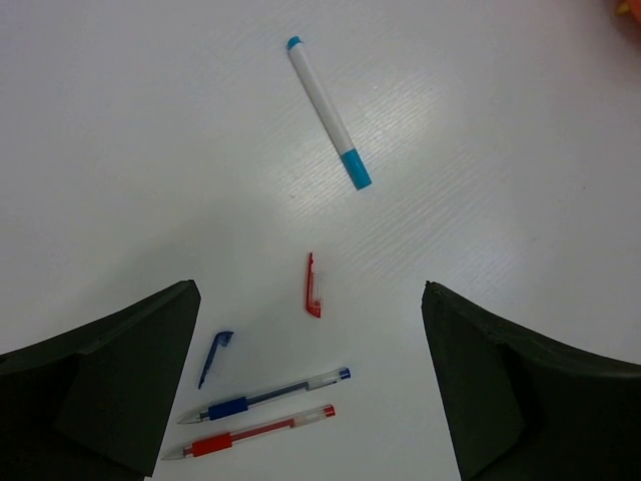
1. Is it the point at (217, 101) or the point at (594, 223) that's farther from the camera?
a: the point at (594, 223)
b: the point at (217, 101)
a
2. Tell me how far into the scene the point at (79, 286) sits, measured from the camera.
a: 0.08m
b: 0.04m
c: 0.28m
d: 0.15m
c
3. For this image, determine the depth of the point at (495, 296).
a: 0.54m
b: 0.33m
b
